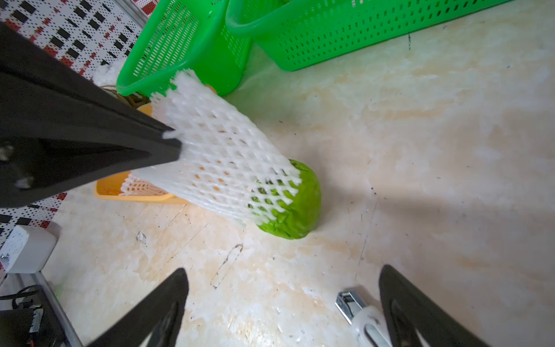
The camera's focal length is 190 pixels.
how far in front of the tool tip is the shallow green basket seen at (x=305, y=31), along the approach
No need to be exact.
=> 22 centimeters.
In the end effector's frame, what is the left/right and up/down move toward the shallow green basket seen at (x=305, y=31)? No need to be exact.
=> Right by 3 centimeters, up by 12 centimeters.
